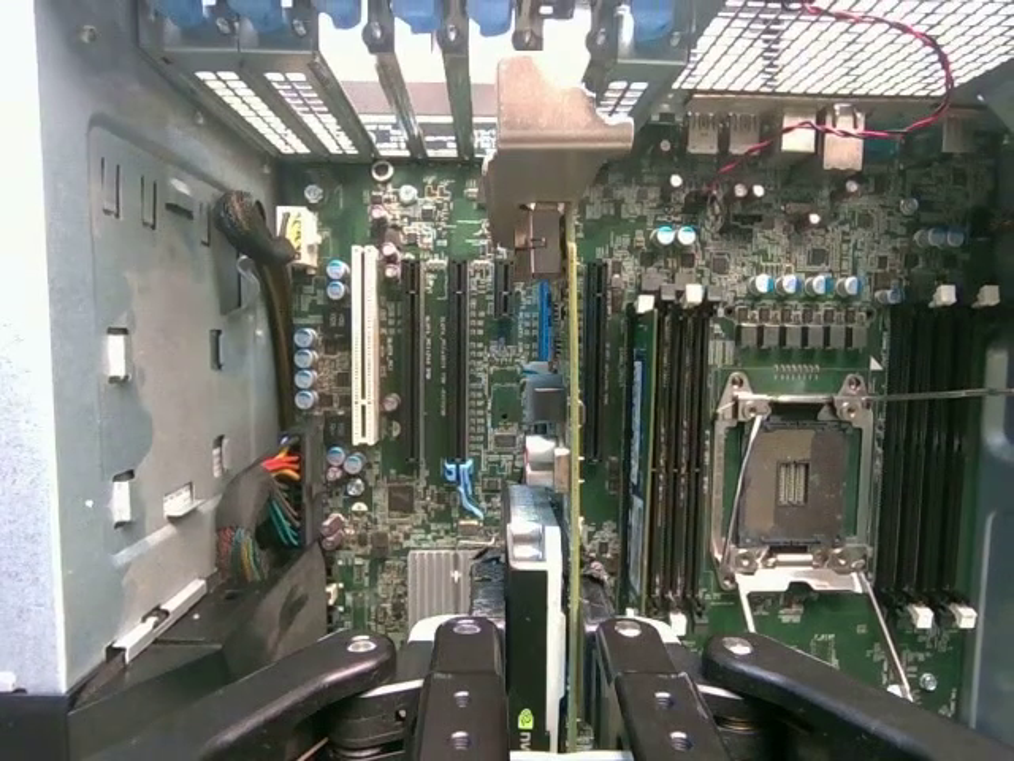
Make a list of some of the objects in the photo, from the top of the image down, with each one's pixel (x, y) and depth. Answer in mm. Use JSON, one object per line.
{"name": "black cable bundle", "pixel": [238, 216], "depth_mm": 212}
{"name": "white PCI slot", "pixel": [365, 260], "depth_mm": 265}
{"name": "black RAM slot", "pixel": [457, 271], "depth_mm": 270}
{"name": "black RAM slot", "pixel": [503, 278], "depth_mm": 271}
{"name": "black RAM slot", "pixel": [596, 279], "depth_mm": 277}
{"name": "green motherboard", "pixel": [788, 279], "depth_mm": 275}
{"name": "black RAM slot", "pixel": [412, 373], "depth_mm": 273}
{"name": "colorful wire bundle", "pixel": [285, 466], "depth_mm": 250}
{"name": "colorful wire bundle", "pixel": [238, 552], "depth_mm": 214}

